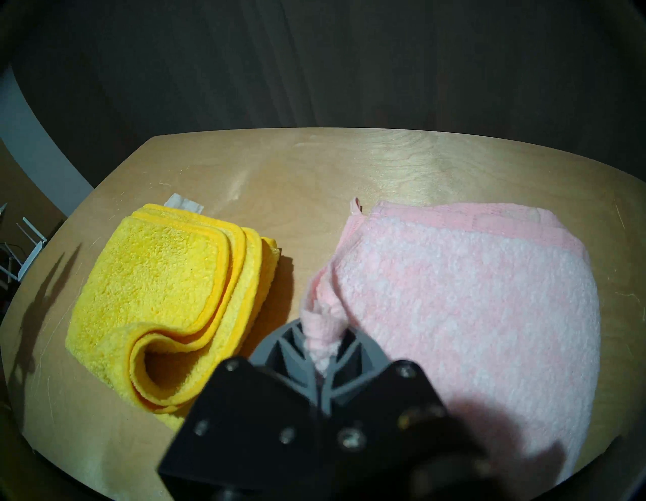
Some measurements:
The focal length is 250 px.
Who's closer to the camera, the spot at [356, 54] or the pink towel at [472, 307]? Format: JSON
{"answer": "pink towel at [472, 307]"}
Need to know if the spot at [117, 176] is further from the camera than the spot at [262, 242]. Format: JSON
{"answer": true}
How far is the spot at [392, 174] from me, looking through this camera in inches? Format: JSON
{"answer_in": 9.6}
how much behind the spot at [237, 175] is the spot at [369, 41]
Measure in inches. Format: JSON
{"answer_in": 13.0}
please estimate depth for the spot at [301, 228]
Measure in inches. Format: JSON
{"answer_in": 9.1}
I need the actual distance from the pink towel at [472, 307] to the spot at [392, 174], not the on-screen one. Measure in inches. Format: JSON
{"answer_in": 5.9}
